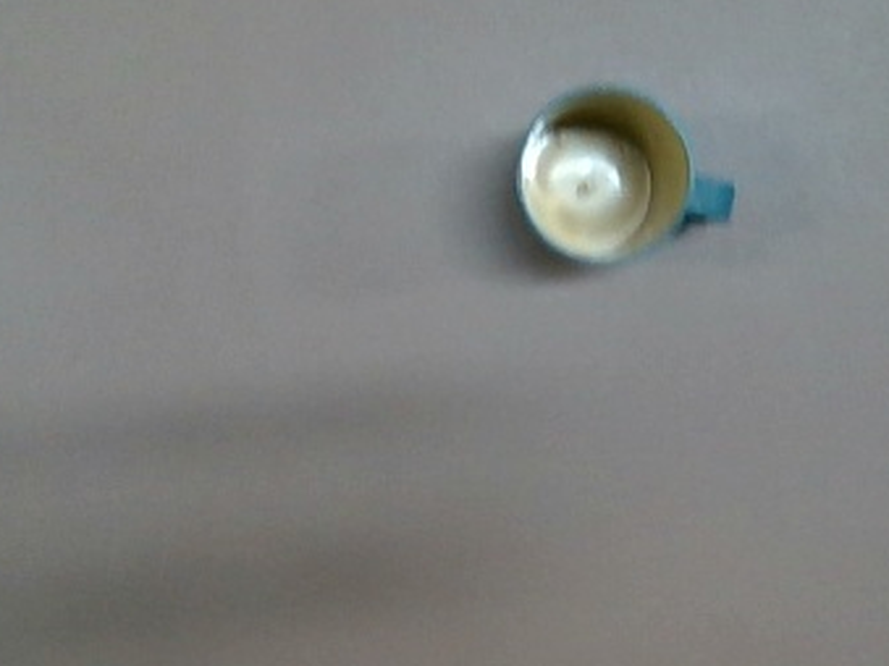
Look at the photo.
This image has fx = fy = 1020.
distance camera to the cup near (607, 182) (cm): 54.8
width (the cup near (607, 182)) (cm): 8.9
